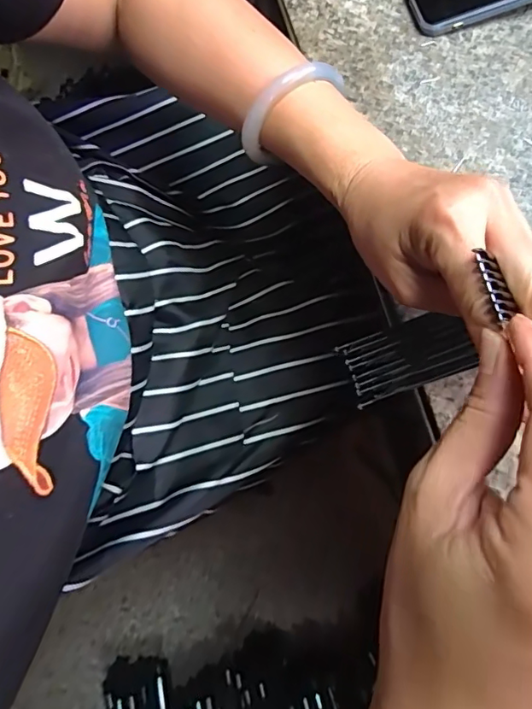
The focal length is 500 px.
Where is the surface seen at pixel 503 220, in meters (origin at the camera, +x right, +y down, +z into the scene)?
(0.093, -0.053, 0.179)

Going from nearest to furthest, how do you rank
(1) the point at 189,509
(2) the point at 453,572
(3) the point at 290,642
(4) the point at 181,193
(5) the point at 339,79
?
1. (2) the point at 453,572
2. (5) the point at 339,79
3. (1) the point at 189,509
4. (4) the point at 181,193
5. (3) the point at 290,642

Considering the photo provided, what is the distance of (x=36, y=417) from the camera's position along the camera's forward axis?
22.9 cm

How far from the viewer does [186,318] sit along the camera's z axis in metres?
0.41

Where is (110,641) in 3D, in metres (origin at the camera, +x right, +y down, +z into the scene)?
(-0.247, 0.445, 1.115)

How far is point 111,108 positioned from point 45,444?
326mm

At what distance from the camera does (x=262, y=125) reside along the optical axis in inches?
9.93

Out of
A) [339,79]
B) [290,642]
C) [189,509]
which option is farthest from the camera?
[290,642]

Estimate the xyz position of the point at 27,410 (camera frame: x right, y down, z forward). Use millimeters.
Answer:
(-89, 13, 225)

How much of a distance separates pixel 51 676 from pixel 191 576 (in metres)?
0.27

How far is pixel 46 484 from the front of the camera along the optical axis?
0.24m

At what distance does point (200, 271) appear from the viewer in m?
0.45

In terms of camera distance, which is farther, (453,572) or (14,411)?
(14,411)

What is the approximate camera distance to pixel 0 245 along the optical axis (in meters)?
0.22

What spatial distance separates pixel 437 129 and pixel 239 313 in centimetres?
25.0

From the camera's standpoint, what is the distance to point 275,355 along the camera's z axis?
443 mm

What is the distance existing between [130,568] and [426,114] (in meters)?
1.01

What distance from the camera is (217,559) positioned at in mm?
1105

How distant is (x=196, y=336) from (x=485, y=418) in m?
0.28

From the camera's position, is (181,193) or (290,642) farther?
(290,642)

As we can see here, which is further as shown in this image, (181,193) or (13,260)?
(181,193)

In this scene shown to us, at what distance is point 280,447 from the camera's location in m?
0.43

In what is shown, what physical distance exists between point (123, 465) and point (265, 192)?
27.4 cm
